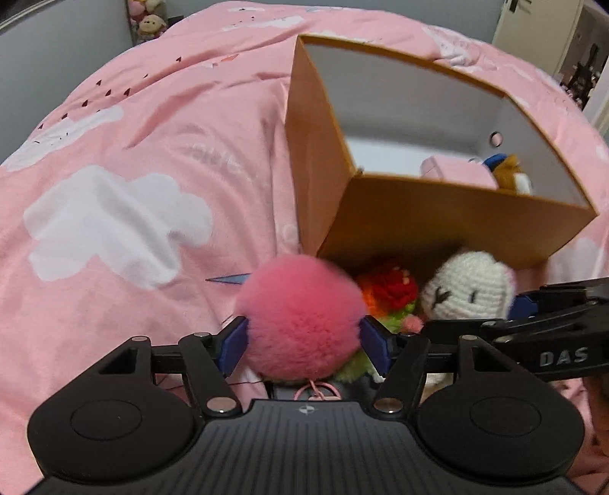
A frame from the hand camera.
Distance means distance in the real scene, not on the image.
Prompt: Give me the direct distance from the spot at [401, 35] to the spot at [187, 356]. Use a full sentence.
Response: Taking depth into account, the spot at [401, 35] and the spot at [187, 356] are 0.733 metres apart.

Prompt: Give me the direct distance from the spot at [271, 116] to the spot at [355, 265]. Use a full sentence.
Response: Taking depth into account, the spot at [271, 116] and the spot at [355, 265] are 0.187 metres apart.

Prompt: Give me the direct distance from the spot at [88, 313] to the spot at [397, 238]. Use a full sentence.
Response: Taking depth into account, the spot at [88, 313] and the spot at [397, 238] are 0.182 metres apart.

Prompt: Camera-to-spot at [88, 313] range? Use a full sentence.
Response: The distance between the lens and the spot at [88, 313] is 0.113 metres.

Prompt: Estimate the camera's range to the spot at [401, 35]. Use a full sentence.
Response: From the viewpoint of this photo, the spot at [401, 35] is 0.494 metres away.

